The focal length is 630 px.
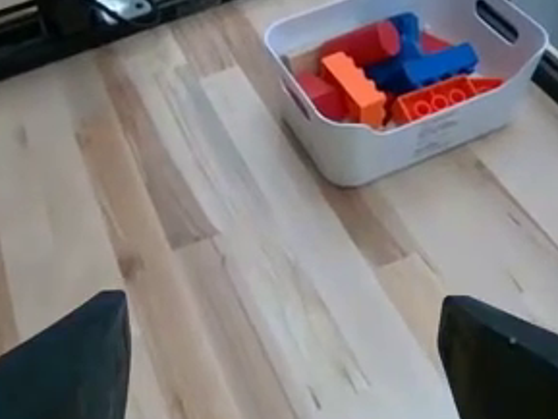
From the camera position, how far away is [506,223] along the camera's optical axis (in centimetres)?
49.7

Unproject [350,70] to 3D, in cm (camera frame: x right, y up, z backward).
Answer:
(5.7, 11.4, -52.0)

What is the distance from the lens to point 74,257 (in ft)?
1.64

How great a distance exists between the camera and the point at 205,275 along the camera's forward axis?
484mm

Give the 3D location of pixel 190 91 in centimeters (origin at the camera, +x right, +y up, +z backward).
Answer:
(-8.9, 11.7, -61.6)

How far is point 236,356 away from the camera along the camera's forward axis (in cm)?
44.1

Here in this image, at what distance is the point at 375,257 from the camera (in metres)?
0.48

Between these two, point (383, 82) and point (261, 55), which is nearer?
point (383, 82)

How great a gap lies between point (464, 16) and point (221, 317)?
352 millimetres

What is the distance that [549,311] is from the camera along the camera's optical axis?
448mm

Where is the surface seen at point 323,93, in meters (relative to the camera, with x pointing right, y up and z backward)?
(0.035, 0.094, -0.516)

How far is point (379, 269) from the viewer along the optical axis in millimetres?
477

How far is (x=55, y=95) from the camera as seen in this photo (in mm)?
627

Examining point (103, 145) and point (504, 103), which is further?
point (103, 145)

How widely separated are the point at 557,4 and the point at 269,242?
6.388 ft

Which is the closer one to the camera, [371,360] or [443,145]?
[371,360]

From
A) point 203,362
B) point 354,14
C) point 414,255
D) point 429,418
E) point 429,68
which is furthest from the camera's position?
point 354,14

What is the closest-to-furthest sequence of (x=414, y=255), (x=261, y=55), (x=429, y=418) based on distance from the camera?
(x=429, y=418), (x=414, y=255), (x=261, y=55)

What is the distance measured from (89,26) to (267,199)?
11.93 inches

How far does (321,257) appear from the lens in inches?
19.20

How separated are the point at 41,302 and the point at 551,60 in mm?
490

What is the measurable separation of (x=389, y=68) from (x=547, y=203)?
0.17 metres

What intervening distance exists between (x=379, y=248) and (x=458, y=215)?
0.07 metres
